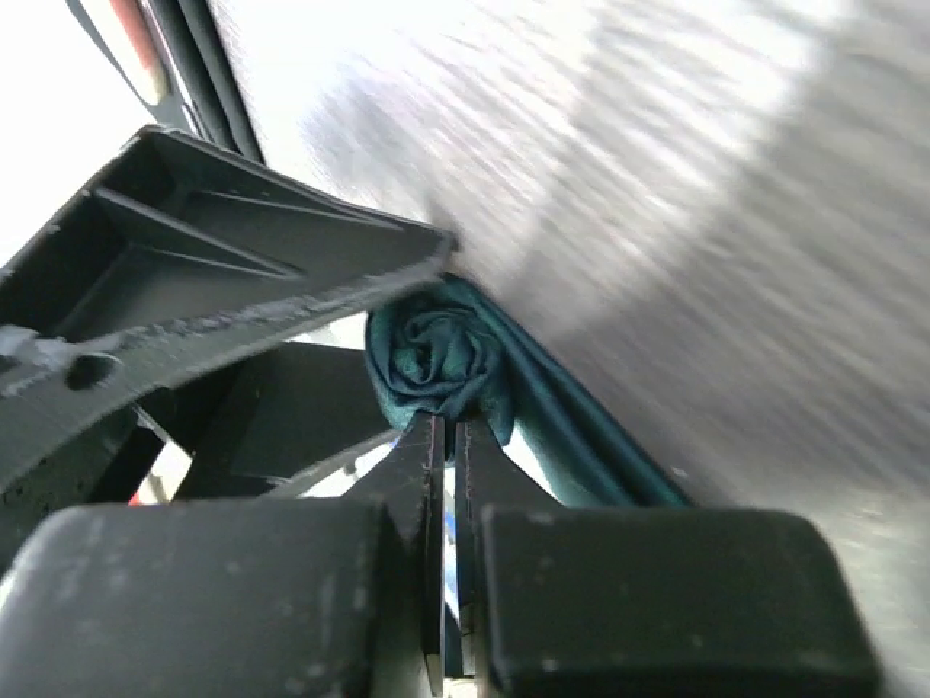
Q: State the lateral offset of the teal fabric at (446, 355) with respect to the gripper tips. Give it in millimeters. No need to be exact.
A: left: 2 millimeters
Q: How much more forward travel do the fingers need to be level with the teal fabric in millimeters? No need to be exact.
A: 8 millimeters
